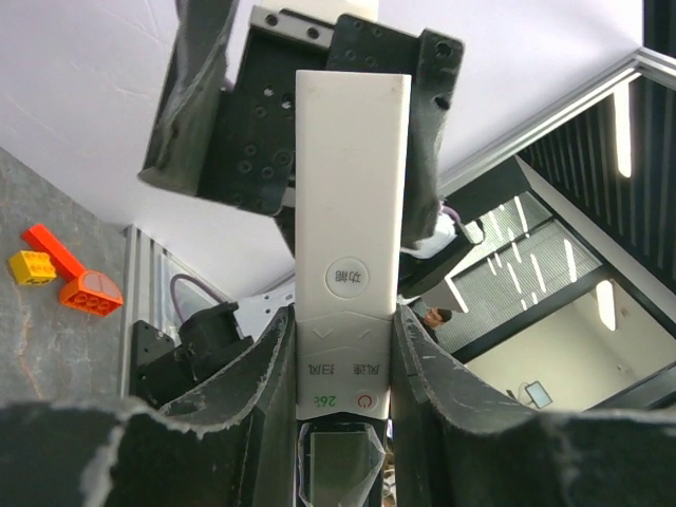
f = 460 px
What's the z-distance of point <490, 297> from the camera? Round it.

431 centimetres

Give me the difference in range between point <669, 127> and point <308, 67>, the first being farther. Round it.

278 centimetres

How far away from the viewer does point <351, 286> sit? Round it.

13 centimetres

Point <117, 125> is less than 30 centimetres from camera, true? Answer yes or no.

no

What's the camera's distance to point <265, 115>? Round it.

21 centimetres

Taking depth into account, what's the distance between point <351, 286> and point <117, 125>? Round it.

64 centimetres

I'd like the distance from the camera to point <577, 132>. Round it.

386 centimetres

